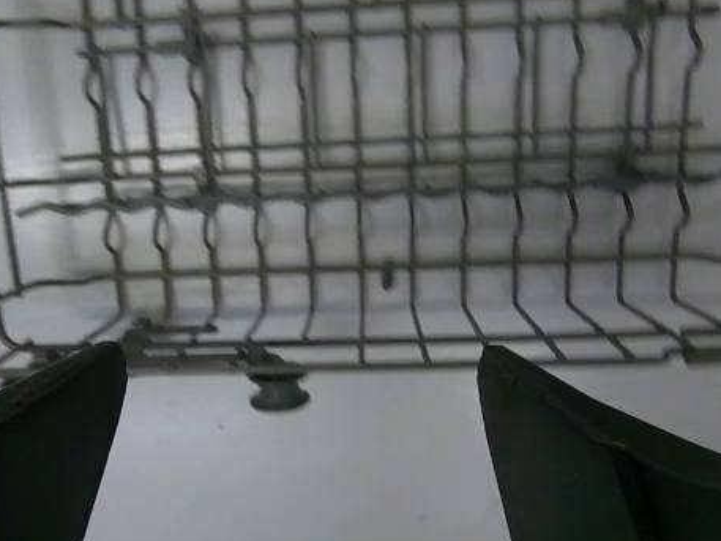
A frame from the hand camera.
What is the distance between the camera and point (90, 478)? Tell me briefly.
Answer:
0.126 meters from the camera.
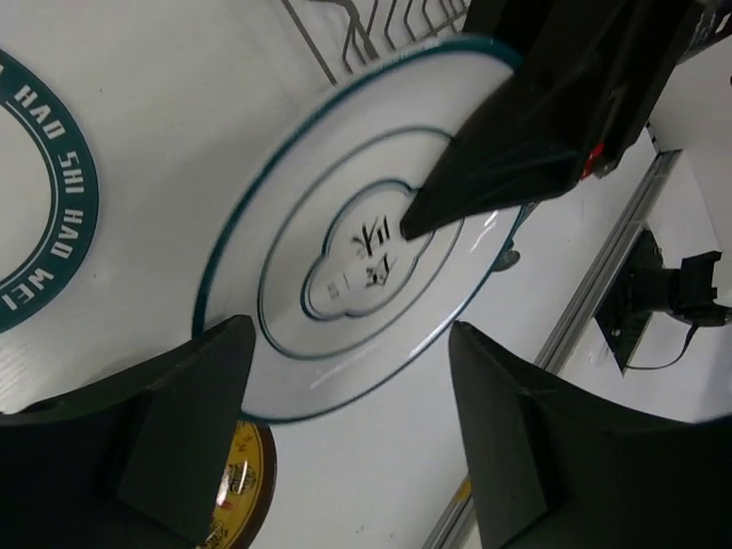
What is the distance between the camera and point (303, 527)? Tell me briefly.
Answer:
0.377 meters from the camera.
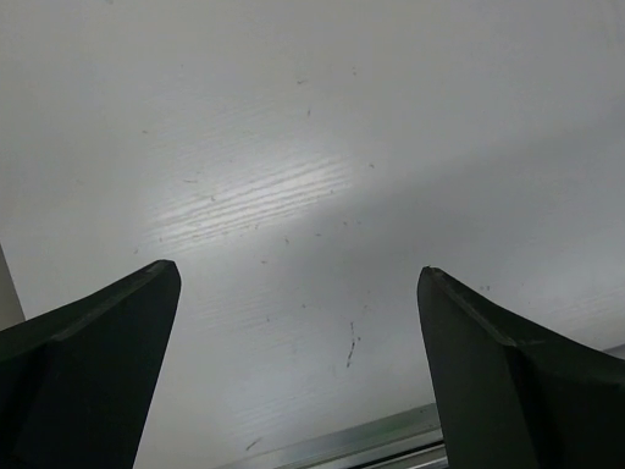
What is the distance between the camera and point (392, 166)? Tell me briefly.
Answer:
0.404 meters from the camera.
